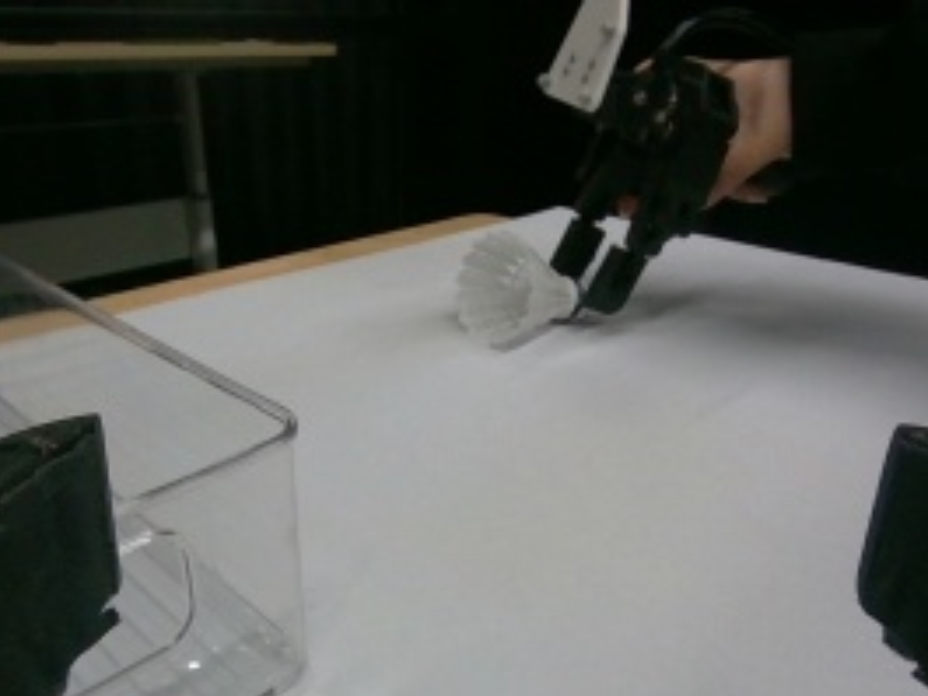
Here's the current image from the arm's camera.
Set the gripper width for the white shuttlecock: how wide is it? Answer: Approximately 5.9 centimeters.
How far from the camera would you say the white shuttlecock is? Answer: 44.0 centimeters or so.
